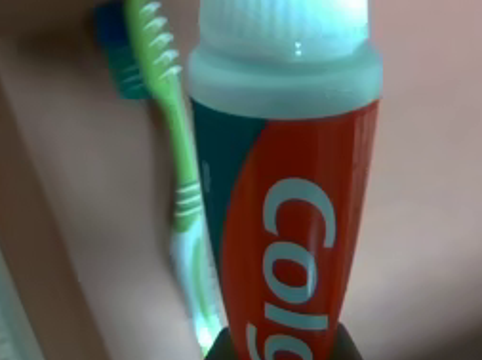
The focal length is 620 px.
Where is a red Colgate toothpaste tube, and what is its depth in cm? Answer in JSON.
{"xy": [284, 61], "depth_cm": 6.1}
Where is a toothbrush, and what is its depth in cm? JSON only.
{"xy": [136, 40], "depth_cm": 16.8}
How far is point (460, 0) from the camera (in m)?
0.219
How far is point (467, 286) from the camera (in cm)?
22.6
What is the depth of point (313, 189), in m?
0.064
